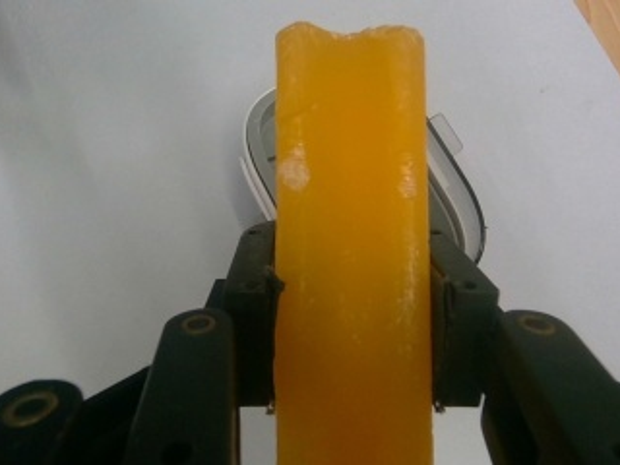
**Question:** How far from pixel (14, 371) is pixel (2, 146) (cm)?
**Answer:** 12.7 cm.

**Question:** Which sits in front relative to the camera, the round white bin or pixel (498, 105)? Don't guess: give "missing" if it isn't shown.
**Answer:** missing

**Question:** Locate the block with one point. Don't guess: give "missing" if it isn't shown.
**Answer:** (351, 241)

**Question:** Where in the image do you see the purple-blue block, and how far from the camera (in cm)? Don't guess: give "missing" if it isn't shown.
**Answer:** missing

